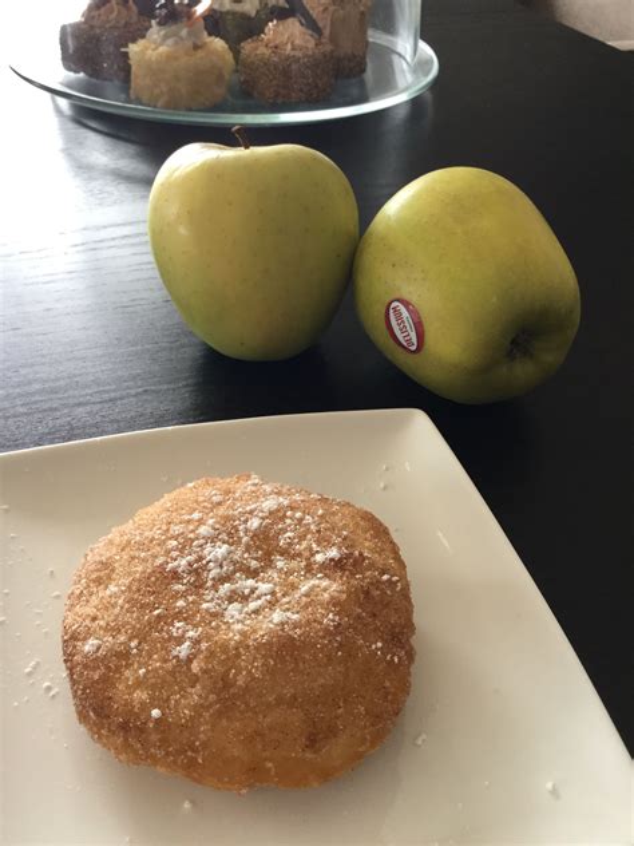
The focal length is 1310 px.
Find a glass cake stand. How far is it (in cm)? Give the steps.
Position in the image: (242, 107)
Opposite edges: (18, 75), (431, 83)
Size in pixels = sqrt((431 - 18)^2 + (83 - 75)^2) = 413 px
Actual size: about 22.4 cm
Depth = focal length * actual size / size in pixels = 1310 * 22.4 / 413 = 71.1 cm
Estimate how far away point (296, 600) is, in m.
0.386
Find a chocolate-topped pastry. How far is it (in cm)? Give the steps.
Position in the image: (286, 64)
Opposite edges: (240, 59), (333, 70)
Size in pixels = sqrt((333 - 240)^2 + (70 - 59)^2) = 94 px
Actual size: about 4.8 cm
Depth = focal length * actual size / size in pixels = 1310 * 4.8 / 94 = 66.9 cm
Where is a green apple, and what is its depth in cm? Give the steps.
Position in the image: (466, 285)
Opposite edges: (399, 192), (535, 384)
Size in pixels = sqrt((535 - 399)^2 + (384 - 192)^2) = 235 px
Actual size: about 8.4 cm
Depth = focal length * actual size / size in pixels = 1310 * 8.4 / 235 = 46.8 cm
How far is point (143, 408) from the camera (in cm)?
48.9
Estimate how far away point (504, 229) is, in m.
0.460
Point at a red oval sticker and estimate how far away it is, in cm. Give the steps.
Position in the image: (404, 325)
Opposite edges: (393, 300), (416, 351)
Size in pixels = sqrt((416 - 393)^2 + (351 - 300)^2) = 56 px
Actual size: about 2.0 cm
Depth = focal length * actual size / size in pixels = 1310 * 2.0 / 56 = 46.8 cm
